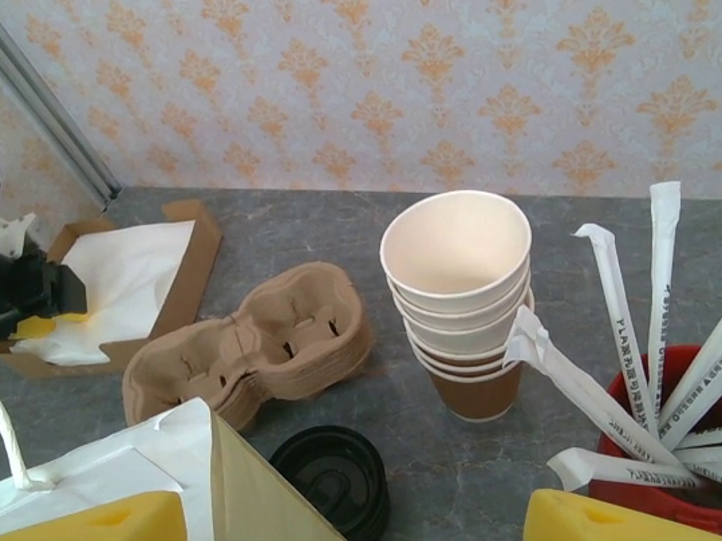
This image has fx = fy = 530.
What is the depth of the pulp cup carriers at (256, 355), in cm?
42.9
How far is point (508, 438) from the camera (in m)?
0.417
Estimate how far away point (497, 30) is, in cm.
46.0
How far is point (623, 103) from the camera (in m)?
0.471
